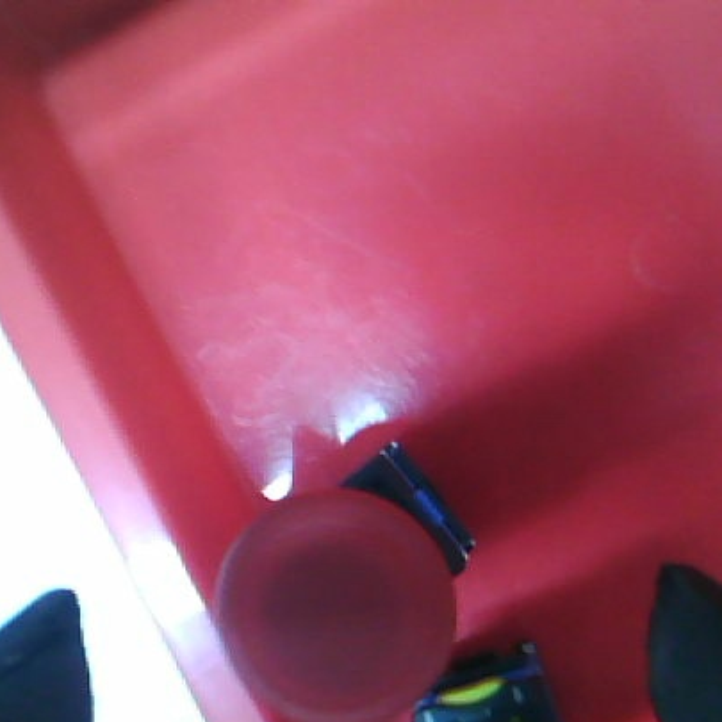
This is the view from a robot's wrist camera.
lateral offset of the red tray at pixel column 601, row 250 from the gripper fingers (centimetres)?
5.1 cm right, approximately.
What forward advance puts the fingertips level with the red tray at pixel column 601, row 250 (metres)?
It's 0.102 m.
